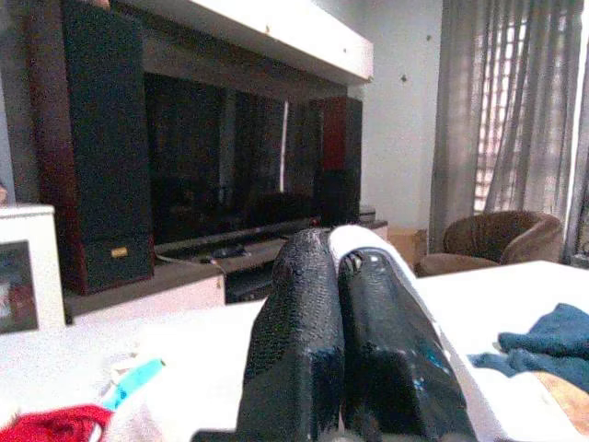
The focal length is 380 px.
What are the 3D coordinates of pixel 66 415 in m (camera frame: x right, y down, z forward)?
(-0.220, 0.185, 0.355)

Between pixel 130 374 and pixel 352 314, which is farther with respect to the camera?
pixel 130 374

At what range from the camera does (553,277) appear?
0.914m

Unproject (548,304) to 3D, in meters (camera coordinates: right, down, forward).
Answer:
(0.489, 0.162, 0.727)

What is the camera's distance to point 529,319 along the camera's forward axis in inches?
25.62

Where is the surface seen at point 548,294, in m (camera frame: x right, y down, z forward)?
(0.533, 0.156, 0.796)

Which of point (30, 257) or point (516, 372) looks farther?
point (30, 257)

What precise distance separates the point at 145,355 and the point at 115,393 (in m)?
0.052

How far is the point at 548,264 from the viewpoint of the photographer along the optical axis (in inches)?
40.61

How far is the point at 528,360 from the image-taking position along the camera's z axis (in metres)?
0.430

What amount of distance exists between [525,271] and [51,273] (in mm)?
1273

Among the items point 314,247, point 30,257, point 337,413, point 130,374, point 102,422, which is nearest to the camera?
point 337,413

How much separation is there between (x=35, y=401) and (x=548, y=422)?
0.548 metres

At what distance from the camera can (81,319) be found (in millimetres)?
1108

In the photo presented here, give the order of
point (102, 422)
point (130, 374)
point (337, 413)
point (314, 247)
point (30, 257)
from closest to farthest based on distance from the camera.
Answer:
point (337, 413) → point (314, 247) → point (102, 422) → point (130, 374) → point (30, 257)

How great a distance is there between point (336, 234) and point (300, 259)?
0.014 metres

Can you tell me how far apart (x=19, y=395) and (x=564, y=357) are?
0.683 meters

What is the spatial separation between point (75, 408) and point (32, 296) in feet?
2.626

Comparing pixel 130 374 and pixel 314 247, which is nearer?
pixel 314 247

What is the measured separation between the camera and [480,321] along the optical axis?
2.136 feet

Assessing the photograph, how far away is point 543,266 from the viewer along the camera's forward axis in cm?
102.1

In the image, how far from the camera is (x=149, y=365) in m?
0.452

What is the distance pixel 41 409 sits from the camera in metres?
0.426
